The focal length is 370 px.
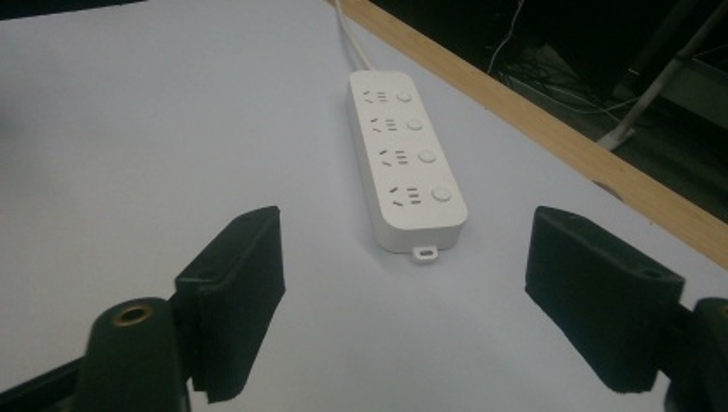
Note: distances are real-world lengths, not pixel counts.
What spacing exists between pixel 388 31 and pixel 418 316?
0.45m

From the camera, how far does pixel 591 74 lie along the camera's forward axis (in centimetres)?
166.0

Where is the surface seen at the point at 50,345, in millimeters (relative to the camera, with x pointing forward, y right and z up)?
(214, -180, -81)

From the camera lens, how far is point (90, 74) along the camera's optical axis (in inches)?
14.73

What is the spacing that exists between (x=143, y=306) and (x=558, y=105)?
2.03 metres

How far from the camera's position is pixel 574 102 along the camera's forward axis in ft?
5.94

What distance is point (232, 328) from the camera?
69mm

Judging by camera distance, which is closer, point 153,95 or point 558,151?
point 153,95

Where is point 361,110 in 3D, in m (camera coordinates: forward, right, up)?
(0.344, -0.002, 0.087)

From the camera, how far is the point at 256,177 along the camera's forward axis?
1.044ft

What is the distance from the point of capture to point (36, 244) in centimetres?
25.1

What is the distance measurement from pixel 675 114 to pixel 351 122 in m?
2.09

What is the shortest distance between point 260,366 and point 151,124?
24.6 centimetres

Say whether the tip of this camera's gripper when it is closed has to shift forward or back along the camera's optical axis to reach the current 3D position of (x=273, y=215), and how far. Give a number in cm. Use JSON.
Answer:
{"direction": "back", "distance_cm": 1.8}

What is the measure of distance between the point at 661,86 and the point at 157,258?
1.75m

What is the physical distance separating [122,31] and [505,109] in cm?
46.9

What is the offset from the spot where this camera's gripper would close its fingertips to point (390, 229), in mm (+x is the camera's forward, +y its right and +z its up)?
(156, 11, -10)

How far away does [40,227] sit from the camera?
0.26 metres

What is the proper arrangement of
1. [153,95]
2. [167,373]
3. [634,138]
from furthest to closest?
[634,138]
[153,95]
[167,373]

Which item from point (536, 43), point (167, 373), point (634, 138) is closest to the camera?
point (167, 373)

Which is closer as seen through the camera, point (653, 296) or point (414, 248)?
point (653, 296)

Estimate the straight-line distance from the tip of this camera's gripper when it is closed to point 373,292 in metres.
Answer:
0.16

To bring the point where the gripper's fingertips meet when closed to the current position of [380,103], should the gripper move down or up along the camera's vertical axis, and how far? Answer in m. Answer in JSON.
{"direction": "up", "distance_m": 0.103}

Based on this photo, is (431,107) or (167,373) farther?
(431,107)

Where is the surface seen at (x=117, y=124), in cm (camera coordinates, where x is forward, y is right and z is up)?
(33.5, -22.2, 7.3)

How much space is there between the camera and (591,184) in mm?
372

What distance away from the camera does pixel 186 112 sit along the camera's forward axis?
14.08 inches
